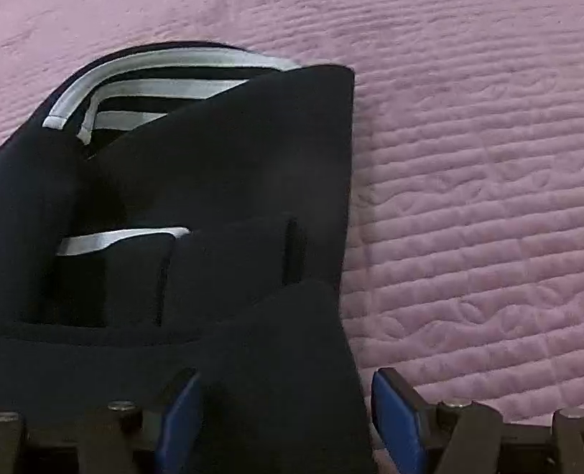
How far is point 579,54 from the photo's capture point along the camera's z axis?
0.29 meters

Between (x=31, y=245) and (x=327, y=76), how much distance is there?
162mm

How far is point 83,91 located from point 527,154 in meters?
0.23

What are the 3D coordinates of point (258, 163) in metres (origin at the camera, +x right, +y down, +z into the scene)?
(-0.015, -0.033, 0.241)

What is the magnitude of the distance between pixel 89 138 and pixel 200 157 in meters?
0.06

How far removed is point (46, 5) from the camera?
50.1cm

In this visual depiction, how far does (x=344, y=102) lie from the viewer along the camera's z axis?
0.825 feet

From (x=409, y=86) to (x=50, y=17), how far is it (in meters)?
0.39

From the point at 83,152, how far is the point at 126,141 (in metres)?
0.02

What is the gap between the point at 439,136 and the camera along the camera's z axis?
0.873 ft

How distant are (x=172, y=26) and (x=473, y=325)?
0.32 m

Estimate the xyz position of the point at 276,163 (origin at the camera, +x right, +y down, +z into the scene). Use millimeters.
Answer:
(-7, -33, 238)

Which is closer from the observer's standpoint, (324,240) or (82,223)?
(324,240)

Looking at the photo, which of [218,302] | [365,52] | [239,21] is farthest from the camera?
[239,21]

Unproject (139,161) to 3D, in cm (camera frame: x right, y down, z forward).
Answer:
(-7.4, -3.7, 25.1)

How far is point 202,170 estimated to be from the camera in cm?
24.5

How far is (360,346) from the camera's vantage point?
0.20m

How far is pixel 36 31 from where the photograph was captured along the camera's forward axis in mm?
464

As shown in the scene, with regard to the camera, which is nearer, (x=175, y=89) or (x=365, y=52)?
(x=175, y=89)

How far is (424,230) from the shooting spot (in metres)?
0.23

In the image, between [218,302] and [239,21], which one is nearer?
[218,302]

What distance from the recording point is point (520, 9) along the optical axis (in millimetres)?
323

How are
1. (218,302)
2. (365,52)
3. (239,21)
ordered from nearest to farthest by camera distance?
(218,302) < (365,52) < (239,21)
